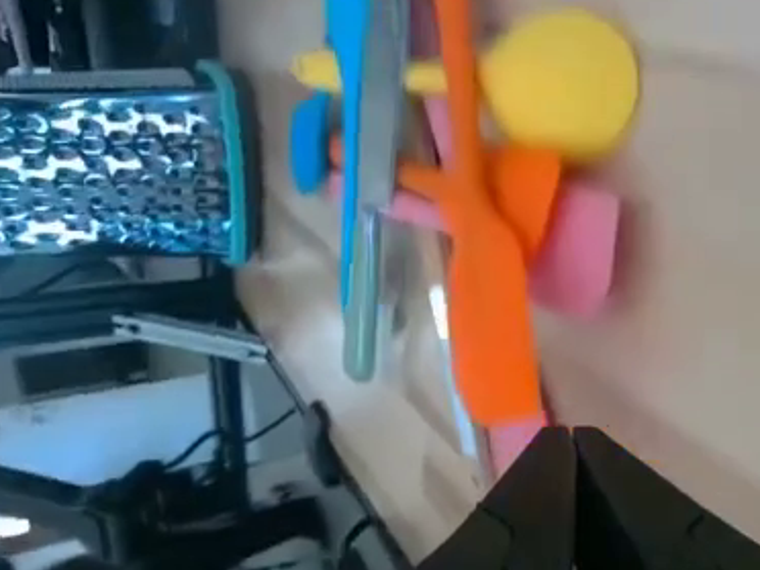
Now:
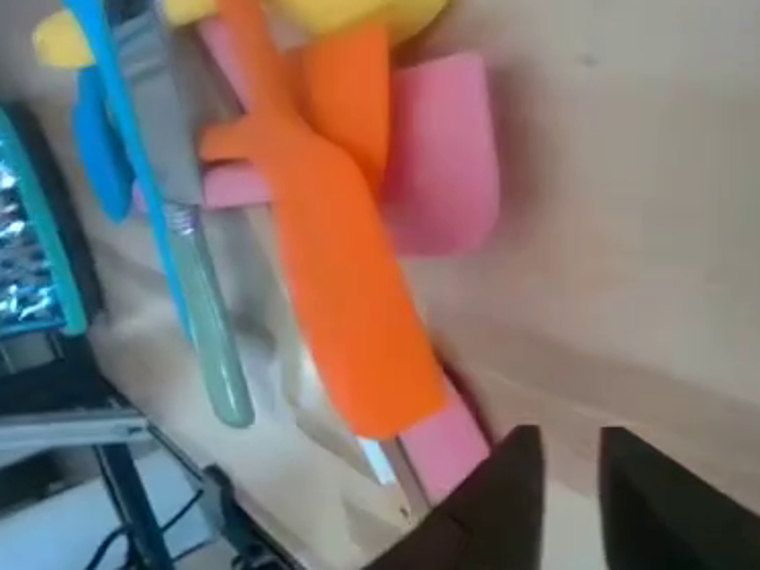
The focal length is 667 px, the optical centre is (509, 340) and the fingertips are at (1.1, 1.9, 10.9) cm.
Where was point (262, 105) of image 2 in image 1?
[458, 172]
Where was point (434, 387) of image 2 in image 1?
[530, 400]
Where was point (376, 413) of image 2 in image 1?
[482, 407]
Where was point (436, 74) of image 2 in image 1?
[587, 200]
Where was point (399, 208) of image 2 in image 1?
[537, 273]
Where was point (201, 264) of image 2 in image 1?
[372, 255]
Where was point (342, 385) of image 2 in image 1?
[469, 380]
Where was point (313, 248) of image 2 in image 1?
[475, 286]
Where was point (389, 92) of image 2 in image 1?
[552, 201]
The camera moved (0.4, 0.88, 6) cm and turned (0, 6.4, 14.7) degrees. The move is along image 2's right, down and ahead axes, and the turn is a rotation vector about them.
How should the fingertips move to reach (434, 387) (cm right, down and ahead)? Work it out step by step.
Match in image 1: (530, 400)
Lens distortion: small
With the camera's turn undone = (530, 400) rotated by (0, -6.4, -14.7) degrees = (471, 402)
Shift in x = 471 - 434 = 37 px
Pixels from centre = 471 - 509 = -38 px
Depth = (focal length * move right - pixels from centre * move ahead) / shift = (667 * 0.4 - (-38) * 6) / 37 = (266.8 - (-228)) / 37 = 494.8 / 37 = 13.4 cm
Right of the camera = (x - centre x) * depth / focal length = (434 - 509) * 13.4 / 667 = -1.5 cm
Down from the camera = (y - centre y) * depth / focal length = (387 - 340) * 13.4 / 667 = 0.9 cm
Offset = (right, down, depth) - fingertips = (-1.5, 0.9, 13.4) - (1.1, 1.9, 10.9) = (-2.6, -1.0, 2.5) cm
Would closing now pinch that exact spot? no
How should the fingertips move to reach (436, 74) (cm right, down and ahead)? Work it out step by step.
Match in image 1: (587, 200)
Lens distortion: small
With the camera's turn undone = (587, 200) rotated by (0, -6.4, -14.7) degrees = (475, 195)
Shift in y = 195 - 74 = 121 px
Pixels from centre = 195 - 340 = -145 px
Depth = (focal length * move down - pixels from centre * move ahead) / shift = (667 * 0.88 - (-145) * 6) / 121 = (586.96 - (-870)) / 121 = 1456.96 / 121 = 12.0 cm
Right of the camera = (x - centre x) * depth / focal length = (436 - 509) * 12.0 / 667 = -1.3 cm
Down from the camera = (y - centre y) * depth / focal length = (74 - 340) * 12.0 / 667 = -4.8 cm
Offset = (right, down, depth) - fingertips = (-1.3, -4.8, 12.0) - (1.1, 1.9, 10.9) = (-2.4, -6.7, 1.1) cm
Would closing now pinch that exact spot? no
